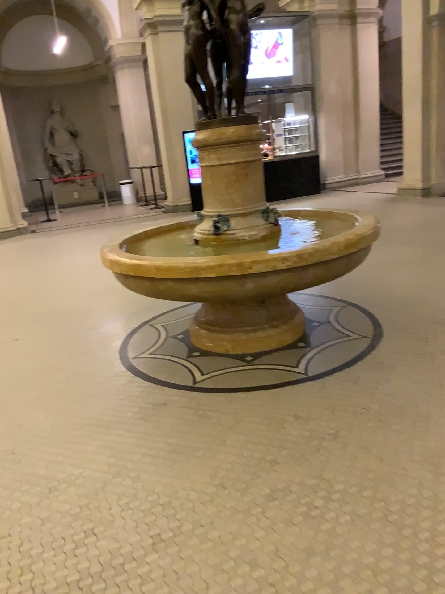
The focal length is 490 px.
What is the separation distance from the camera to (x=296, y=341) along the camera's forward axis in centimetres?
340

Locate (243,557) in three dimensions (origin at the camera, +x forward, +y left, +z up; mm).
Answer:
(1713, -76, -927)

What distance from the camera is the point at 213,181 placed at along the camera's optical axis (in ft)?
11.0

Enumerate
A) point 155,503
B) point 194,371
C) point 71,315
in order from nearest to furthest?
1. point 155,503
2. point 194,371
3. point 71,315

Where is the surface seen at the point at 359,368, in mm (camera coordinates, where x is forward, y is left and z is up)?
(2973, -833, -474)

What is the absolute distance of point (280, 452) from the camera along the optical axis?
2270mm

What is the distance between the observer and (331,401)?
2652 mm

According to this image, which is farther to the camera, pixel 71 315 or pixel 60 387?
pixel 71 315

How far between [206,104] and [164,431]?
7.03 feet

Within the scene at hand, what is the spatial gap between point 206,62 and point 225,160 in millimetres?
616

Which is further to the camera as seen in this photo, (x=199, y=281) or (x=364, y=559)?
(x=199, y=281)

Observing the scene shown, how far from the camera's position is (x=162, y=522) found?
192 cm

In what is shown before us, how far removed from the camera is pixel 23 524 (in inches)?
78.6

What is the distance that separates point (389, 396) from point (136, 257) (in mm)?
1714

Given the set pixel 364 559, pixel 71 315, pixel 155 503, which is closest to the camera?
pixel 364 559

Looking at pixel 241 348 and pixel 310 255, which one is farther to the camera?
pixel 241 348

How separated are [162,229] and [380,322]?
1.94 m

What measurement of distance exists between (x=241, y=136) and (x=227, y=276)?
108 cm

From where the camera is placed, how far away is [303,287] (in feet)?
9.41

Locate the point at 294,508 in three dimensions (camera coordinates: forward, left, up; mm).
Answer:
(1914, -284, -846)

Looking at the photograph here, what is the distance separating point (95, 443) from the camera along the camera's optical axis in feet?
8.23

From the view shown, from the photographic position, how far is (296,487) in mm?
2027

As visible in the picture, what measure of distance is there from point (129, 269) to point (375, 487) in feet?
5.78
